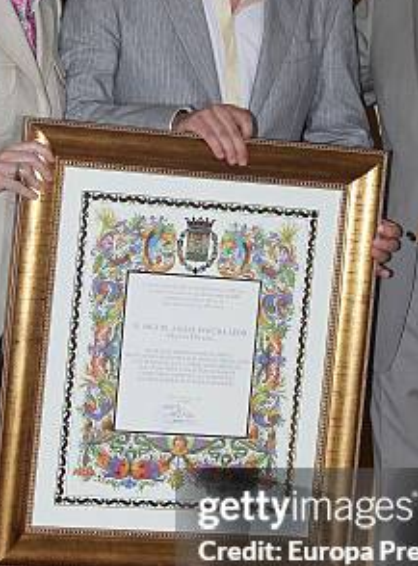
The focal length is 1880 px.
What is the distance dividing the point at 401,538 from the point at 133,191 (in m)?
1.01

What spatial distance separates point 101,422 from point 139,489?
0.14 metres

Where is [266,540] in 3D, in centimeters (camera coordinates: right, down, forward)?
(11, 47, 342)

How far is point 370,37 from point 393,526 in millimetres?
986

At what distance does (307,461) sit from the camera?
11.2ft

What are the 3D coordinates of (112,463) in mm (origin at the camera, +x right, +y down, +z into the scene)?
(-172, 322, 3342)

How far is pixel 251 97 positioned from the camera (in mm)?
3523

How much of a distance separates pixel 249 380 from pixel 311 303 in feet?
0.59

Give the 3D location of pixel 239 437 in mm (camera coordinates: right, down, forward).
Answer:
(55, 278, 3361)

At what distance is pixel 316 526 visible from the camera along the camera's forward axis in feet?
11.2

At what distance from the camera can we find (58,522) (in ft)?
10.9

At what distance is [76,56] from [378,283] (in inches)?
29.7

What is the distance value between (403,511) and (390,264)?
512mm

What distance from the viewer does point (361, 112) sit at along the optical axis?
3.64 metres

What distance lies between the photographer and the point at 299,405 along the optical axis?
340 cm

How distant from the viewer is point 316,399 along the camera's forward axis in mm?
3410

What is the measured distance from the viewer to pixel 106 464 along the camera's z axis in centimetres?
334

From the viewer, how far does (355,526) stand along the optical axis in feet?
12.3
